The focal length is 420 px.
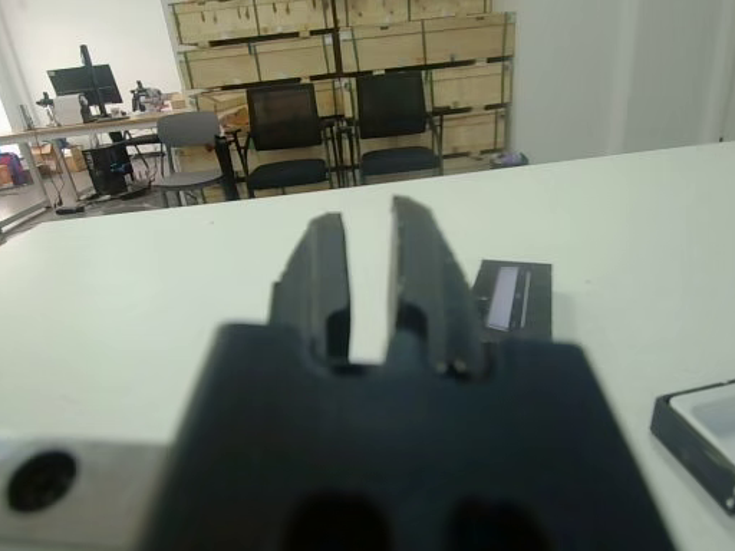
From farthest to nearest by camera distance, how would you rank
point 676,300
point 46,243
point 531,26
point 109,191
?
point 109,191
point 531,26
point 46,243
point 676,300

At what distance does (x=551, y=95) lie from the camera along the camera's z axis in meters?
2.403

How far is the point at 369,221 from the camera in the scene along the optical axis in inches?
20.20

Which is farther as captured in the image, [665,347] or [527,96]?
[527,96]

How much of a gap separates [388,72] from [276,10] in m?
0.707

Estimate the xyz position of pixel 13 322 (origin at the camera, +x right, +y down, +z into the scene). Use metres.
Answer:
(-0.292, 0.038, 0.353)

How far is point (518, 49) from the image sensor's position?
234.5 cm

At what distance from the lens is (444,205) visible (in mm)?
541

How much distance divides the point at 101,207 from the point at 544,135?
9.811ft

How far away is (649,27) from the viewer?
6.994ft

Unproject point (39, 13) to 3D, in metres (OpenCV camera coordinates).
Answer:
(-2.582, -2.061, 3.208)

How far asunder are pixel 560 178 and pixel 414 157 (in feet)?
5.621

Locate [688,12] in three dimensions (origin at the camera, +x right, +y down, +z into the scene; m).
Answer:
(1.646, -1.351, 2.058)

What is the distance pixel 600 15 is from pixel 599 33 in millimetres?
91

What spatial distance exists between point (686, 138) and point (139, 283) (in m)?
2.897

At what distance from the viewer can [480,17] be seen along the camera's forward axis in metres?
2.336

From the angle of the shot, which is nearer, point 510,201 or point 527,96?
point 510,201

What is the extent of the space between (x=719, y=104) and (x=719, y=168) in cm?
226.1

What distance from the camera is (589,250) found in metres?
0.389

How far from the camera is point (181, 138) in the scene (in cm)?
206.6

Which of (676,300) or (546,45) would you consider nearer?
(676,300)

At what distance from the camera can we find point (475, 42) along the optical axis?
238.0 cm

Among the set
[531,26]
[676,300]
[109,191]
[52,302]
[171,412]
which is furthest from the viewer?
[109,191]
